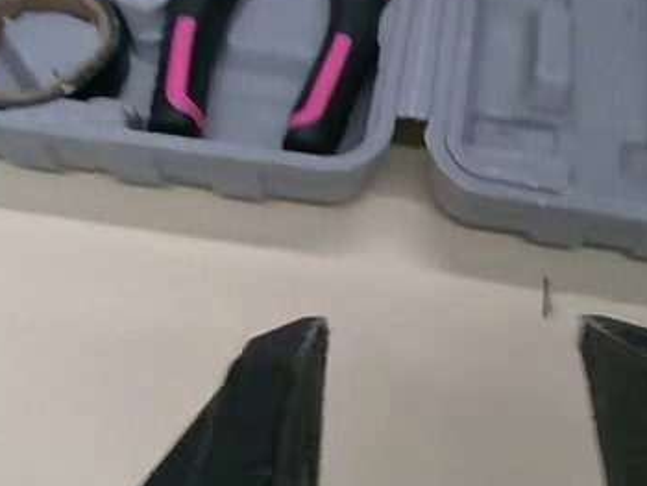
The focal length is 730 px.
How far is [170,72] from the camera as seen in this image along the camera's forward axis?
175 mm

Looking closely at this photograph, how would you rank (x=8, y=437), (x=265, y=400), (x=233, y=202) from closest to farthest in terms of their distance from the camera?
1. (x=265, y=400)
2. (x=8, y=437)
3. (x=233, y=202)

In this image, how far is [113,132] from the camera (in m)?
0.168

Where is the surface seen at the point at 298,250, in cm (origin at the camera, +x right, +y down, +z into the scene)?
(-0.5, 0.2, 16.9)

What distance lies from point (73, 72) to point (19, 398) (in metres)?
0.079

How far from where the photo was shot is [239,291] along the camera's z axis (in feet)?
0.542

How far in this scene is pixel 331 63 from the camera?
17.2cm

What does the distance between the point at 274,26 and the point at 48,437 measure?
11.1cm

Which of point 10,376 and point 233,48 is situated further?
point 233,48

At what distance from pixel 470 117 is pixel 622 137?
39 mm

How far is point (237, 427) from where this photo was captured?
0.067 metres

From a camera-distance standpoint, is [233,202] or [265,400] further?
[233,202]

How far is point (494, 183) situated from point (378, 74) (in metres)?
0.042

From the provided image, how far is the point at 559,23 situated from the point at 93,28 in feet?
0.398

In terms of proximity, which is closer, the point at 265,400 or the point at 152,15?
the point at 265,400

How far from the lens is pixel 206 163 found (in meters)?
0.167

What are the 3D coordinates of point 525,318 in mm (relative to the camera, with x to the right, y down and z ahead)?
(45, 17, 159)

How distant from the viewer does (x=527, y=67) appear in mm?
184

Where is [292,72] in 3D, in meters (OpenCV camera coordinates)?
(-0.007, -0.043, 0.187)

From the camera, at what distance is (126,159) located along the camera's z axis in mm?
171

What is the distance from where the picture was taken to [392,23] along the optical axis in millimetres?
186

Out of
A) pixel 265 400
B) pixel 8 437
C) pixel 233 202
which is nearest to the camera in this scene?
pixel 265 400

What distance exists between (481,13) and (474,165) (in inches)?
2.07
